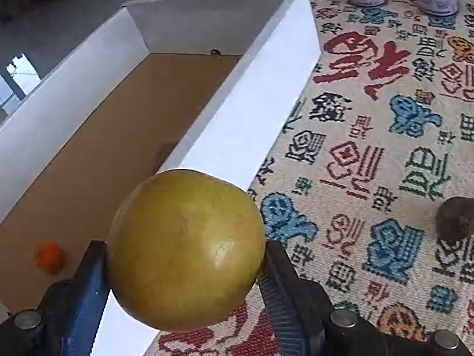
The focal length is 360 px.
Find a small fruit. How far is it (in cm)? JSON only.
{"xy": [189, 236], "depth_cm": 10.6}
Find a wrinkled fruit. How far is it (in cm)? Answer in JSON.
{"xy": [460, 215], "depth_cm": 20.8}
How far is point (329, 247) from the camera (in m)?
0.272
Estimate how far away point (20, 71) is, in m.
2.733
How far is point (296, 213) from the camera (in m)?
0.306
